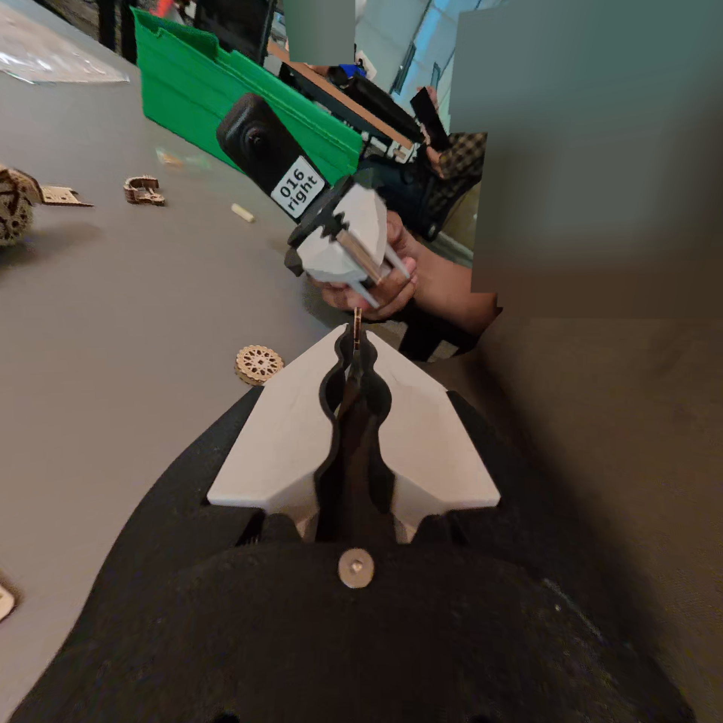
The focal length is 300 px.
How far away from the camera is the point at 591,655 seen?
0.041 meters

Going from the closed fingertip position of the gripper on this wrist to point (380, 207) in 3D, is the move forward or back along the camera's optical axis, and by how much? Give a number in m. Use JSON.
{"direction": "forward", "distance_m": 0.024}

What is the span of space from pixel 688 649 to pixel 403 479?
116mm

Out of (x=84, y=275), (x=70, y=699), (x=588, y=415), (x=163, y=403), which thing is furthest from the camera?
(x=84, y=275)

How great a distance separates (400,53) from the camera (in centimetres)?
470.1

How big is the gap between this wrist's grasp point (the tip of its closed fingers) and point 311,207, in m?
0.167

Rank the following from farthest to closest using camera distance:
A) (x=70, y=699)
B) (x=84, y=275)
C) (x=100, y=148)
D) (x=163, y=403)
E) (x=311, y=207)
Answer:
(x=100, y=148) > (x=311, y=207) > (x=84, y=275) > (x=163, y=403) > (x=70, y=699)

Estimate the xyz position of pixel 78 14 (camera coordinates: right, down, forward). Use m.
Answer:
(-2.393, -2.935, 2.569)

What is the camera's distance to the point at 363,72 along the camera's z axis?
78.67 inches

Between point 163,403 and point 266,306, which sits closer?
point 163,403

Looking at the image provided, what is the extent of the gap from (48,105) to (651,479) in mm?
586

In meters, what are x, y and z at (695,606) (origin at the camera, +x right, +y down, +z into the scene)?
(0.108, 0.079, 0.098)

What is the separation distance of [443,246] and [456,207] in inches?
18.61

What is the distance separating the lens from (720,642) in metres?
0.091

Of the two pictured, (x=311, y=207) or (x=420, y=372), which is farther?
(x=311, y=207)

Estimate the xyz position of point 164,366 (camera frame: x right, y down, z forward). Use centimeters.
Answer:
(-12.6, 0.3, 19.4)

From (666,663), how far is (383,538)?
126mm

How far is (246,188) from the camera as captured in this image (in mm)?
423

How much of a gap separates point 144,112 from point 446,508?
23.35 inches

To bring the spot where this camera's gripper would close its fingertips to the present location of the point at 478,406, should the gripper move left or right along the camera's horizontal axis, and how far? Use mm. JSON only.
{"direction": "right", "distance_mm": 92}

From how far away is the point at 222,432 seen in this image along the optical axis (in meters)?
0.080

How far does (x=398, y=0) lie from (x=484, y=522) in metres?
6.881

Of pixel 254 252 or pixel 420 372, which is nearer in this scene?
pixel 420 372

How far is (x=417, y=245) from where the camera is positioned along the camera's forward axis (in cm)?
31.6

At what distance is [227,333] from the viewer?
237 mm

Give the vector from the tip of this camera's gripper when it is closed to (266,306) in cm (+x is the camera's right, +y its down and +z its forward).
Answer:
(-8.8, -3.6, 12.8)

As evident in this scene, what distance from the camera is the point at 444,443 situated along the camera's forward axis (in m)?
0.078
